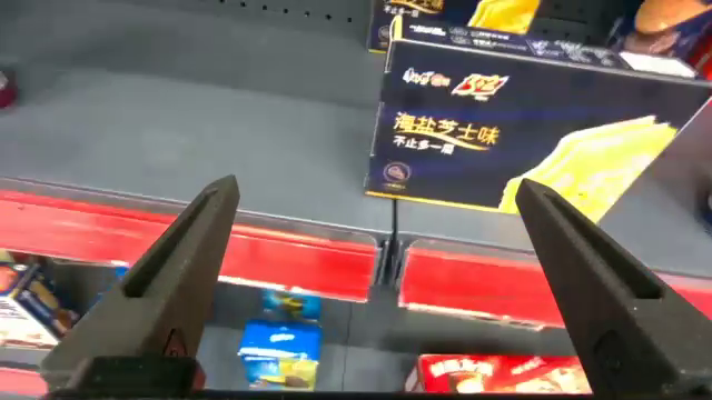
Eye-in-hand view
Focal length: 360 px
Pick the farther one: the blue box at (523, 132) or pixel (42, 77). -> pixel (42, 77)
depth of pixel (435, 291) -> ~231mm
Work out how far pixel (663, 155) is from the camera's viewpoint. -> ~317mm
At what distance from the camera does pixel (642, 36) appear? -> ~373mm
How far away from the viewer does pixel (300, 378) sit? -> ~482mm
